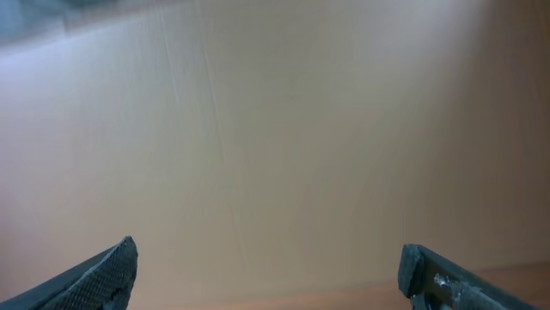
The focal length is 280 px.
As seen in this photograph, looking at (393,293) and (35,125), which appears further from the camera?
(35,125)

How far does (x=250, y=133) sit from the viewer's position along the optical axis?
0.64m

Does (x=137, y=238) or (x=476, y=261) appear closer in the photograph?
(x=476, y=261)

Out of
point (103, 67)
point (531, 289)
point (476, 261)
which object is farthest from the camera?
point (103, 67)

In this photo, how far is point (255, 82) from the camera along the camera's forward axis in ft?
2.09

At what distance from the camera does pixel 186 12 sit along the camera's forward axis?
0.65 meters

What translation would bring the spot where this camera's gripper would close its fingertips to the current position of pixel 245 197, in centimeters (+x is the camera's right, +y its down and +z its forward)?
(-6.3, 6.6, 55.7)

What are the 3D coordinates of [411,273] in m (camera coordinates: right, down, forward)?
(0.046, 0.039, 0.091)

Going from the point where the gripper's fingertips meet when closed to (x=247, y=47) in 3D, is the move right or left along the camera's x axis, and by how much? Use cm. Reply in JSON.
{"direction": "left", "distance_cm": 5.5}

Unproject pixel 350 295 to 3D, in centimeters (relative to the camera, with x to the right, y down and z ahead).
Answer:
(16.6, 30.2, 59.2)

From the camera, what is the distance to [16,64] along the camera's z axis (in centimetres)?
73.2

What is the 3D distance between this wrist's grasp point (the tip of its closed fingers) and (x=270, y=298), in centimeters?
63.4

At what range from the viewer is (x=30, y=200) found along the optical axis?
0.75 m

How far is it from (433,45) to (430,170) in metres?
0.26

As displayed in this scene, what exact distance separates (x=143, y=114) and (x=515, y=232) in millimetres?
864

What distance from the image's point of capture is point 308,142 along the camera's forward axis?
62.4cm

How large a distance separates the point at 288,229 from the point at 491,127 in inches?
18.77

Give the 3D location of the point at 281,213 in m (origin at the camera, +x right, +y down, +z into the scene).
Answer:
(0.021, 0.135, 0.640)

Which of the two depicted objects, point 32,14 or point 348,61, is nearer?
point 348,61

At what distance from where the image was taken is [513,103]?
0.56 metres

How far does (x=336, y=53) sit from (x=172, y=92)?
392mm

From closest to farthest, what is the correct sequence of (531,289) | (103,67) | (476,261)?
(531,289), (476,261), (103,67)

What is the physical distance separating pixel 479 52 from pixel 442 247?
412 millimetres

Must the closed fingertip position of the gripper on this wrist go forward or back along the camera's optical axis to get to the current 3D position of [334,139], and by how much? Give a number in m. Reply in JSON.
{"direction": "forward", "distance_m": 0.521}

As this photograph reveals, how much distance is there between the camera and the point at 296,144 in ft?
2.06

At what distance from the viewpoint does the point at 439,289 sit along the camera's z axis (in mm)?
78

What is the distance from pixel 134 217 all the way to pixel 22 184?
34.4 cm
